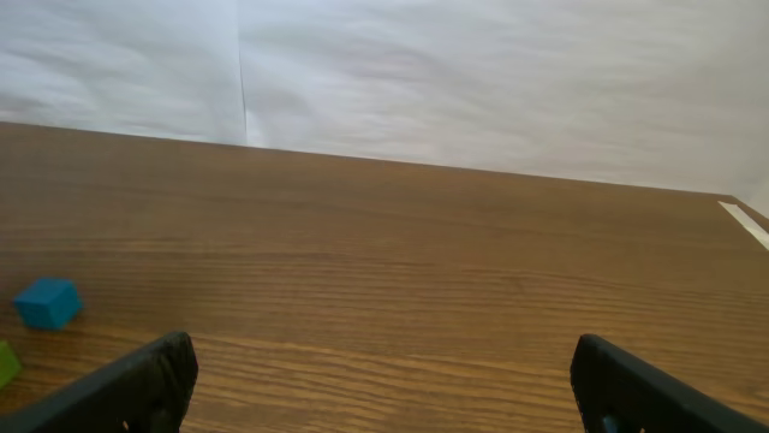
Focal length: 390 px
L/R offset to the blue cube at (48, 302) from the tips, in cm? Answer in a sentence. Centering the tool tip on the blue cube at (48, 302) calls for a sideways translation of 25 centimetres to the left.
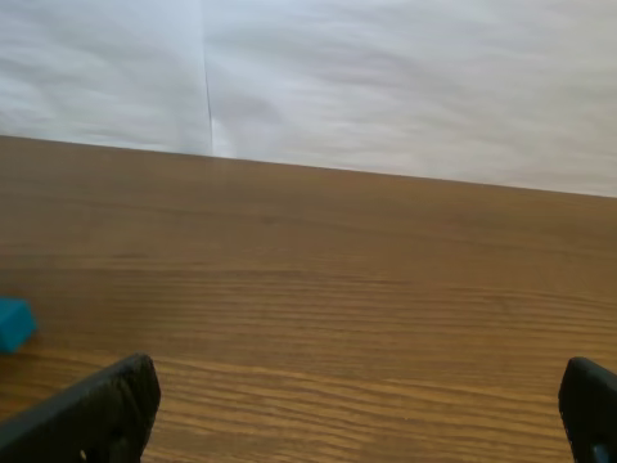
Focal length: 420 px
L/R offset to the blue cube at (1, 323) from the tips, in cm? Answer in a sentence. Centering the tool tip on the blue cube at (1, 323) calls for a sideways translation of 25 centimetres to the left.
